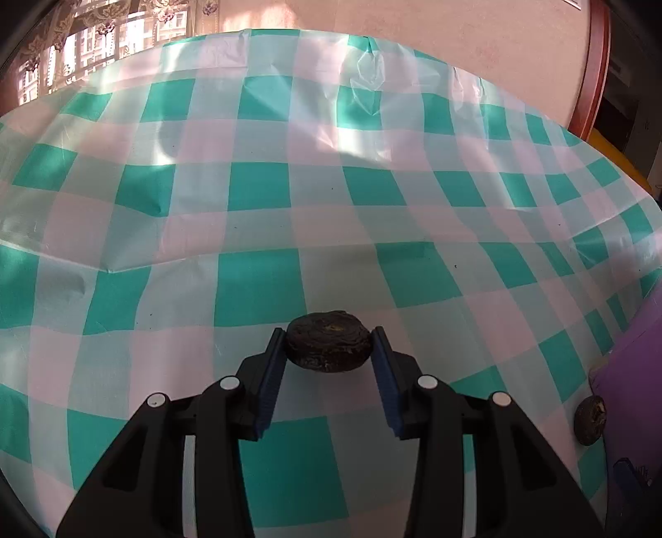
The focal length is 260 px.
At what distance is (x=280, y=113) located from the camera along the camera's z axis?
0.235 m

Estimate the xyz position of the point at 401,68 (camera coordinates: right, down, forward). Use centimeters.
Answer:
(8.9, -25.3, 23.3)

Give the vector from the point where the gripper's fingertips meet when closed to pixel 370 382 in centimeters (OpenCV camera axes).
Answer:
(2.2, 2.4, -0.4)

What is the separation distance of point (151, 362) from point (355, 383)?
118 mm

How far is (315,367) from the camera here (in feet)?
0.353

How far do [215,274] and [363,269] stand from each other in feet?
0.340

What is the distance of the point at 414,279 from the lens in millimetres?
178

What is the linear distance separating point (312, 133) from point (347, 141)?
42mm

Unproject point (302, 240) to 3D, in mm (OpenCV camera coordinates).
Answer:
(-21, -24, 193)

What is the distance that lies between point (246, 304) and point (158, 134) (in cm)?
20.9

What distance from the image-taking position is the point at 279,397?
11.7 centimetres

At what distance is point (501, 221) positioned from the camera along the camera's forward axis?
250 mm

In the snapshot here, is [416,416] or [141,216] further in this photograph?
[141,216]

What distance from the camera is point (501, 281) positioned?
18.7cm

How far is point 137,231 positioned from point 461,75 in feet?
1.427

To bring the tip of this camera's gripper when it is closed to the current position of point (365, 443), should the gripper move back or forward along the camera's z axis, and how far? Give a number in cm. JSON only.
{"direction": "back", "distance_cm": 2.6}

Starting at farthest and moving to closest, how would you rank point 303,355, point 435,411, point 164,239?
point 164,239, point 303,355, point 435,411

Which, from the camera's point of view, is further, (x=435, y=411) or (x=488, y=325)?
(x=488, y=325)

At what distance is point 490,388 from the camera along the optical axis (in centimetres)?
12.4

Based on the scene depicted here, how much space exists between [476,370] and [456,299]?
2.19 inches

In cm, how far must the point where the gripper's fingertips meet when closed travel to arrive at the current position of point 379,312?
4.2

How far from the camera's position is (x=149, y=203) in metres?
0.184

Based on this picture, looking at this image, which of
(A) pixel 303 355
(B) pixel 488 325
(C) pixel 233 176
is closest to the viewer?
(A) pixel 303 355

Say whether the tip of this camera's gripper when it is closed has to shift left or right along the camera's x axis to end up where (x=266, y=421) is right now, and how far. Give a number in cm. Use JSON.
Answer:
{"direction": "left", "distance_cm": 2.1}

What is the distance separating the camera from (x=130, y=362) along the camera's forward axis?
0.111 metres

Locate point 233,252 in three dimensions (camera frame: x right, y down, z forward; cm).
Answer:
(-7.0, -1.4, 17.6)

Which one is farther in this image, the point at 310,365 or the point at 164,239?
the point at 164,239
